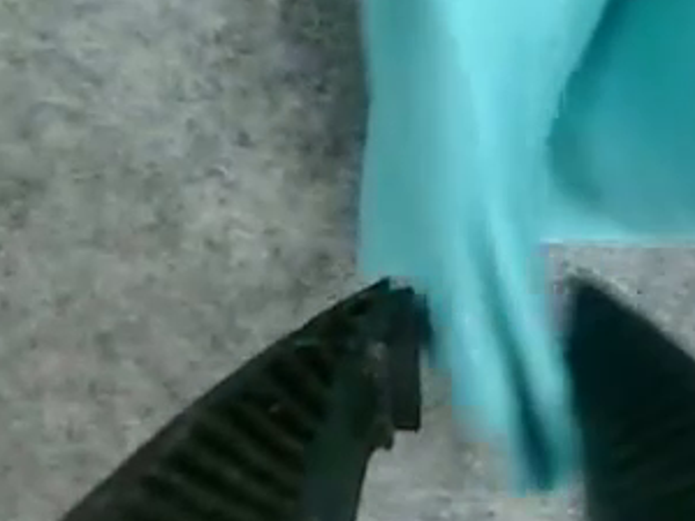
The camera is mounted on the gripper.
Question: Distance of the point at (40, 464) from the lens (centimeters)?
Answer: 17.3 centimeters

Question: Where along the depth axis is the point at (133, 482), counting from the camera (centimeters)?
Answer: 10.1 centimeters

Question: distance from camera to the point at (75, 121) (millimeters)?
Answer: 139 millimeters

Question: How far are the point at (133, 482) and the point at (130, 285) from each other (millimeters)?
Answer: 55 millimeters

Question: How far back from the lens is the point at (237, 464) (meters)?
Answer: 0.103 meters

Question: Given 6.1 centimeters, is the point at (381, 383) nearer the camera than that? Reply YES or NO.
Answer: NO

